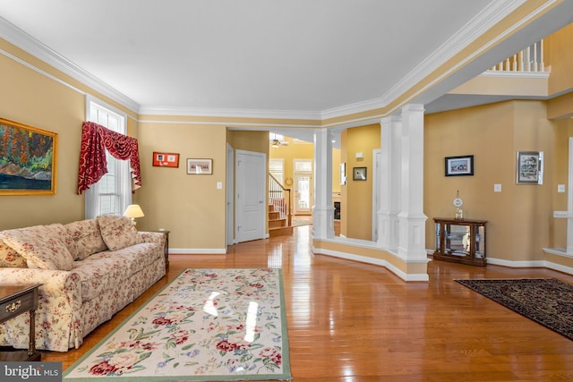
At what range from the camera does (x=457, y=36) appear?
9.19 ft

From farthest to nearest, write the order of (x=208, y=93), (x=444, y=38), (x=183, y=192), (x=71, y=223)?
(x=183, y=192)
(x=208, y=93)
(x=71, y=223)
(x=444, y=38)

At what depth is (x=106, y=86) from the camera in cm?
418

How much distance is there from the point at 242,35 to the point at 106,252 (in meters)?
2.86

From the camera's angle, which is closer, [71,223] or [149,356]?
[149,356]

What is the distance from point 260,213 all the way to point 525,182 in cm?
540

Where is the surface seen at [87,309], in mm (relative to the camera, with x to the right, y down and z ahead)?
(-1672, 1000, 2418)

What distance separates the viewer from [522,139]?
15.5 feet

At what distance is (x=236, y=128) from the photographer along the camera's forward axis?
18.6 ft

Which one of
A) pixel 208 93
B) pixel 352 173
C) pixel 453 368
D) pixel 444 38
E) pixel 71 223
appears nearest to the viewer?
pixel 453 368

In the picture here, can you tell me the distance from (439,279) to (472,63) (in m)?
2.83

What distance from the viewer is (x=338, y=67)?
11.7ft

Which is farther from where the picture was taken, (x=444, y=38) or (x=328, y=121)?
(x=328, y=121)

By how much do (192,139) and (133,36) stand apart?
268 cm

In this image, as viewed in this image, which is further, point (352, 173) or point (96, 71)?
point (352, 173)

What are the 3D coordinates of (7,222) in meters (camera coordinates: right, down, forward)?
(-2.66, 0.30, 2.75)

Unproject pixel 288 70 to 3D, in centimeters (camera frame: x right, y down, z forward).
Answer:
(3, -153, 364)

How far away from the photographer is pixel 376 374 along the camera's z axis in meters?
2.00

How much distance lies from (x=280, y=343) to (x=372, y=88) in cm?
367

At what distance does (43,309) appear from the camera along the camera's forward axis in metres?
2.21

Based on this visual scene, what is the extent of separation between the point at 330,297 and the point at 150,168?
401 cm

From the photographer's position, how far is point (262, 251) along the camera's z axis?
5.89 metres

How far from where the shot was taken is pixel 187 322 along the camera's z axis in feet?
8.84
